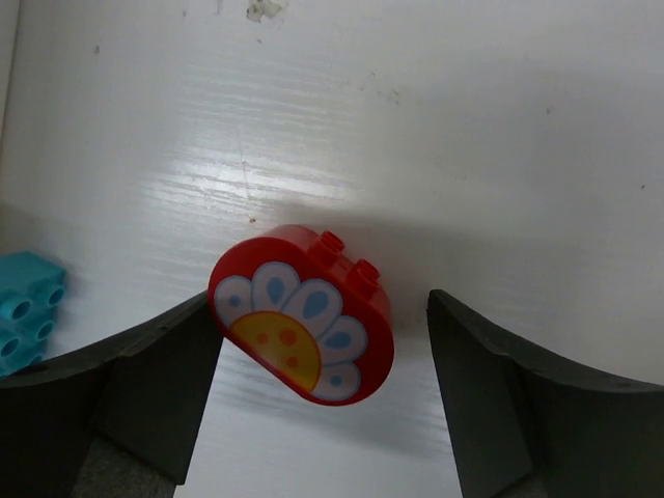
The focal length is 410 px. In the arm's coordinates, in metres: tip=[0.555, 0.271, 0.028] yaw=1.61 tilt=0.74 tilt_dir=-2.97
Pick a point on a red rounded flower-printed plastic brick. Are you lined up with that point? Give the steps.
Red rounded flower-printed plastic brick: at (305, 310)
Where the gripper would land if it went straight down: (325, 298)
Gap right in the picture ≈ -0.002 m
Gap up in the picture ≈ 0.003 m
Picture right, in the arm's axes = (cos(yaw), sin(yaw)) = (cos(1.61), sin(1.61)) = (-0.039, 0.999)
Picture up, in the arm's axes = (-sin(yaw), cos(yaw)) = (-0.999, -0.039)
Move = gap right × picture right + gap up × picture up = -0.002 × (-0.039, 0.999) + 0.003 × (-0.999, -0.039) = (-0.003, -0.002) m
New position = tip + move = (0.555, 0.271) + (-0.003, -0.002) = (0.552, 0.269) m
Distance to move = √((-0.003)² + (-0.002)²) = 0.004 m
Lined up (within 0.02 m)? 0.004 < 0.02, so yes
